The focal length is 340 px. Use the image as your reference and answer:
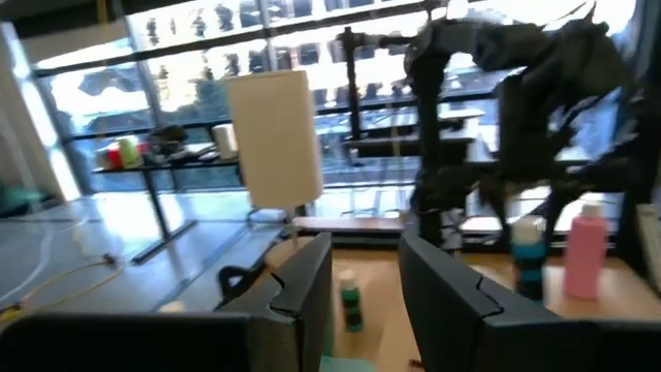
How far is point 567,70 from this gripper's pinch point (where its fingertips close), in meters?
0.32

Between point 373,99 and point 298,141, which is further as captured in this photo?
point 373,99

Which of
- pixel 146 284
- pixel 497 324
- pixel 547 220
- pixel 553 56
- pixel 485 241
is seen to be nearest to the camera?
pixel 497 324

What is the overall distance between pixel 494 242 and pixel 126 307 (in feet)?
7.50

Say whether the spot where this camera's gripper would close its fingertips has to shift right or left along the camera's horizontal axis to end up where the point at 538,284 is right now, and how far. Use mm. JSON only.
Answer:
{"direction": "right", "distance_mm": 213}

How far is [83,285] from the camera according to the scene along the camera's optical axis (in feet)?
7.99

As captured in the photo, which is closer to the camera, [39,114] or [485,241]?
[485,241]

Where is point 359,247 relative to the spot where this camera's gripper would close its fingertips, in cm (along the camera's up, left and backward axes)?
(-11.8, -5.2, -68.4)

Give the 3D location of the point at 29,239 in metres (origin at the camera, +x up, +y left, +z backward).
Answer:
(-0.516, 3.154, -3.430)

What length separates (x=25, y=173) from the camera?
4.12 metres

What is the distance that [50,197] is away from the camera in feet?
14.07

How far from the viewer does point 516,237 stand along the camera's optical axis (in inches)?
14.33

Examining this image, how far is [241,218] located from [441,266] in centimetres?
337.8

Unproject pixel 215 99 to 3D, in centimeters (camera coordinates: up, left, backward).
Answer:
(98.0, 129.2, -364.1)

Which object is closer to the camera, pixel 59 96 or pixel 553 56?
pixel 553 56

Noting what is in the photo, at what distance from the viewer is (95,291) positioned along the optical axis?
2340mm

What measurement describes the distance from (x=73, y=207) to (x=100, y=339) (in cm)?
539.6

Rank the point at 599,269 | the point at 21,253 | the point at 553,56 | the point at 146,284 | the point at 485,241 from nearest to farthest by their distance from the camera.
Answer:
the point at 553,56 → the point at 599,269 → the point at 485,241 → the point at 146,284 → the point at 21,253

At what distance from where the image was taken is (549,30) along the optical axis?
368 millimetres

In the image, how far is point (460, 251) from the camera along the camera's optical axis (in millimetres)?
716

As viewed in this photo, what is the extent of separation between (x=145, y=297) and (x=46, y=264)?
136.8 centimetres

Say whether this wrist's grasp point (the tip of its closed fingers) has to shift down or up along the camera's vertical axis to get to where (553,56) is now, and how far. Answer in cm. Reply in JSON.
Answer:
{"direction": "up", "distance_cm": 15.3}

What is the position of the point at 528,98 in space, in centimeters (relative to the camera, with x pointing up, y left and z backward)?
(10.0, -21.5, -36.7)

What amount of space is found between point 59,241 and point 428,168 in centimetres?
394.5

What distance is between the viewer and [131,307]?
211.7cm

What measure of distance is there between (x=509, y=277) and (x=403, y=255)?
2.057 ft

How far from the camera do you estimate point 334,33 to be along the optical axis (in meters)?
3.24
